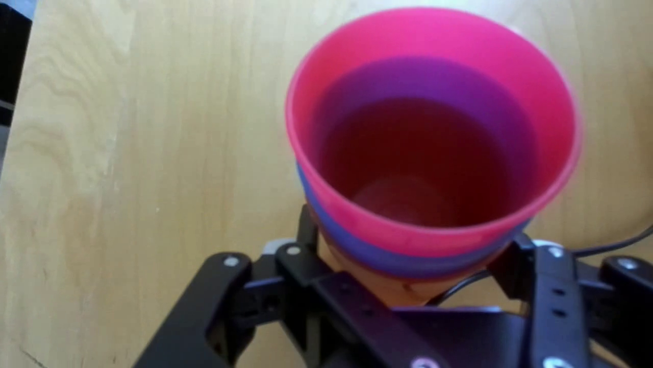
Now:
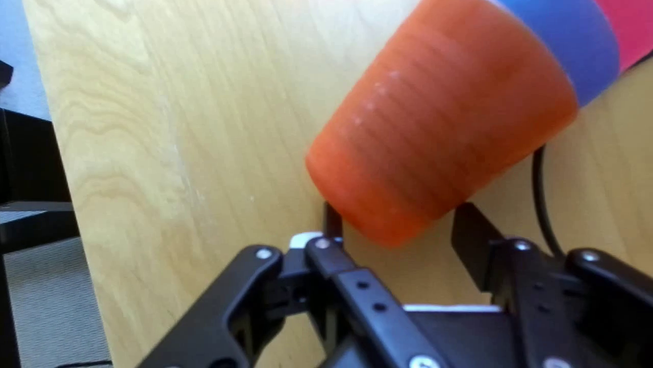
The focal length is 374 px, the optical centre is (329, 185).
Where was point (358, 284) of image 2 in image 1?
on the gripper
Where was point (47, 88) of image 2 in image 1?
[33, 35]
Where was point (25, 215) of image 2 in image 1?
hidden
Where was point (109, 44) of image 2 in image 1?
[102, 24]
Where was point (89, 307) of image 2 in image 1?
hidden
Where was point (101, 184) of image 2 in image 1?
[39, 137]
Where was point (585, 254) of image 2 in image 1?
on the gripper
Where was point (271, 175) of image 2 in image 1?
[182, 198]
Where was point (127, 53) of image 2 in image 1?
[113, 39]
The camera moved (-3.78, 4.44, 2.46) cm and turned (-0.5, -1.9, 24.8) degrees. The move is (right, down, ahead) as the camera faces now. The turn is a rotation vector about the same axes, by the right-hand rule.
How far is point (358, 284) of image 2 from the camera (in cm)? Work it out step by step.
Same point in image 1: it moves with the camera, so can't triangulate
Depth by eye ~ 9.6 cm
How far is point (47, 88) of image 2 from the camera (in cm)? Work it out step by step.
Same point in image 1: (33, 35)
Lens distortion: small
Without the rotation = (33, 35) rotated by (0.5, 1.9, -24.8) degrees = (17, 168)
Disparity in y = 168 - 88 = 80 px
Pixels from centre = 168 - 185 = -17 px
Depth = (focal length * move down - pixels from centre * move ahead) / disparity = (374 * 4.44 - (-17) * 2.46) / 80 = (1660.56 - (-41.82)) / 80 = 1702.38 / 80 = 21.3 cm
